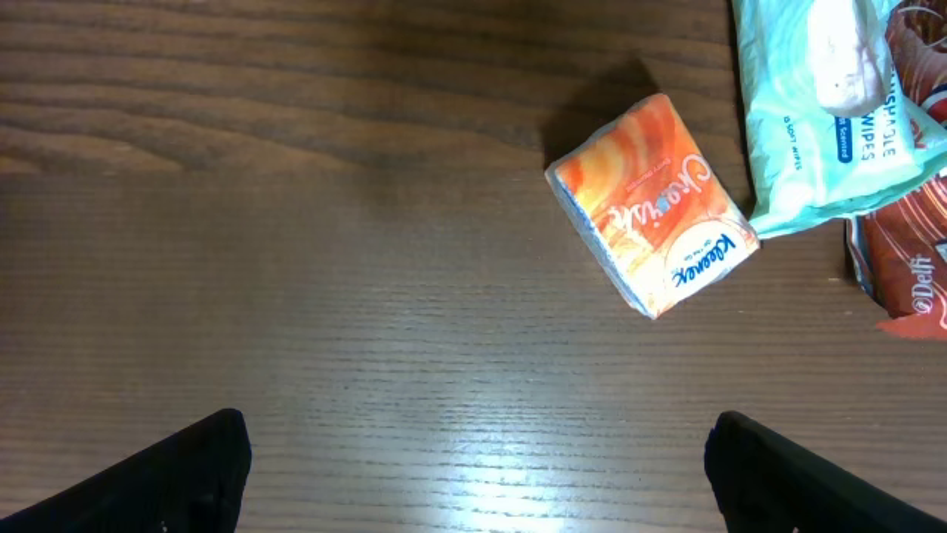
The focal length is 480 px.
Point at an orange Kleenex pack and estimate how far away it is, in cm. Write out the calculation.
Position in the image: (662, 227)
Edges: (600, 129), (702, 287)
Size in pixels = √((702 - 600)² + (287 - 129)²) = 188 px
Actual size ≈ 7.3 cm
Distance from the camera = focal length · actual size / size in pixels = 480 · 7.3 / 188 = 18.6 cm
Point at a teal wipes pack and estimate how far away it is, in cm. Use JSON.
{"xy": [836, 165], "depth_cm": 17.9}
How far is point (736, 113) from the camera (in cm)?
20.6
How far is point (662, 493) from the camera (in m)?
0.230
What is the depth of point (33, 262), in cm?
20.8
